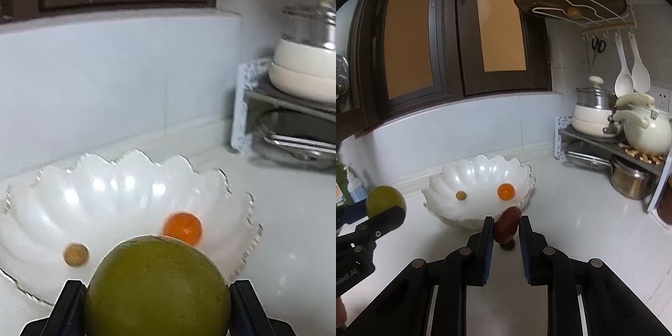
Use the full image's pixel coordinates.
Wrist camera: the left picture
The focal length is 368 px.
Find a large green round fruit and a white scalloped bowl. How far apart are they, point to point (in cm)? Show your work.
Large green round fruit: pixel (154, 305), depth: about 9.7 cm
White scalloped bowl: pixel (54, 207), depth: about 44.9 cm
Offset in the image plane: about 13.0 cm
Depth offset = 44.9 - 9.7 = 35.2 cm
Distance = sqrt(offset in the image plane^2 + depth offset^2) = sqrt(13.0^2 + 35.2^2) = 37.5 cm
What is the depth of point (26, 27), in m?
0.41
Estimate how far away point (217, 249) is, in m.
0.40
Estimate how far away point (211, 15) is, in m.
0.58
